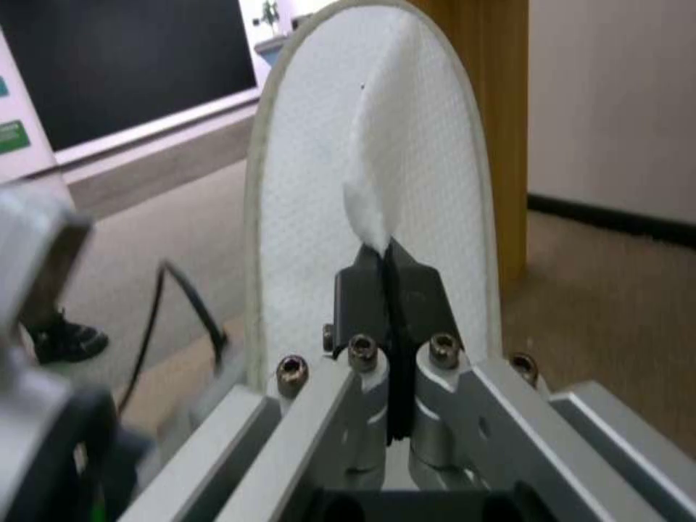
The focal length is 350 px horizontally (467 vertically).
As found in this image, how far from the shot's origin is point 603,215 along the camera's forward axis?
105.1 centimetres

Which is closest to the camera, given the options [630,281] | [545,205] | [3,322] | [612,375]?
[3,322]

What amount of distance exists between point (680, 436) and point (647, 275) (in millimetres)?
390

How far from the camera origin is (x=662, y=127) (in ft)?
2.953

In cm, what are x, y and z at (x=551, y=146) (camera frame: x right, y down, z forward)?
(66.9, -28.1, 114.5)

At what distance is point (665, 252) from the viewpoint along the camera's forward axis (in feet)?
2.894

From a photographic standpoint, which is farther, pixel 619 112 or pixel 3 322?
pixel 619 112

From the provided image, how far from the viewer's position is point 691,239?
0.883 meters

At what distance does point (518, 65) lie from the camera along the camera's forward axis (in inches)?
34.06

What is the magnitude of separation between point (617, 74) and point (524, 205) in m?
0.349

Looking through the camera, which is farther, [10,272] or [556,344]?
[556,344]

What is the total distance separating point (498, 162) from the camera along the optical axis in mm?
890

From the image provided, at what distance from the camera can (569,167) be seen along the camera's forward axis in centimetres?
111.8

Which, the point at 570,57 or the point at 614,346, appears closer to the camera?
the point at 614,346

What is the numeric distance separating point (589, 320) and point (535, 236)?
351 mm

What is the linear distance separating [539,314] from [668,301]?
0.853 ft

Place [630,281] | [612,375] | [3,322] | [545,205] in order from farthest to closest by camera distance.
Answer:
[545,205]
[630,281]
[612,375]
[3,322]

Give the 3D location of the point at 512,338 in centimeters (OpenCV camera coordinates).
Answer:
(37.4, 13.4, 79.7)

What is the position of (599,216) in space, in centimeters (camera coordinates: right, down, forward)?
(76.6, -10.1, 105.9)

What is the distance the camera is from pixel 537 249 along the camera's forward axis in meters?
1.048

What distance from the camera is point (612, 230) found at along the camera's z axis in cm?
101.6

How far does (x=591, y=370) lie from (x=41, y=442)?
81.9cm

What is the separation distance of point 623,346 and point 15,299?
908 millimetres
